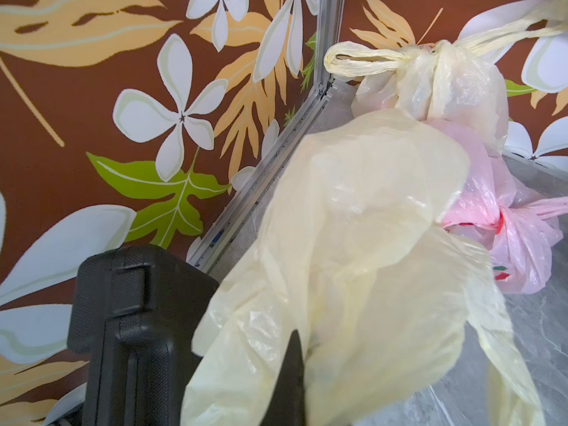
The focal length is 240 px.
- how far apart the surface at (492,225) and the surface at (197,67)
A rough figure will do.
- approximately 403mm
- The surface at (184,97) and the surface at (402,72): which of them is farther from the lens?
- the surface at (402,72)
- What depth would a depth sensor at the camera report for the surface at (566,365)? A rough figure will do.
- approximately 310mm
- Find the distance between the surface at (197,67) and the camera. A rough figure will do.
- approximately 273mm
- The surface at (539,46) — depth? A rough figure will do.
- approximately 335mm
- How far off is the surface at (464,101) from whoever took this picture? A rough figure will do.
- approximately 339mm
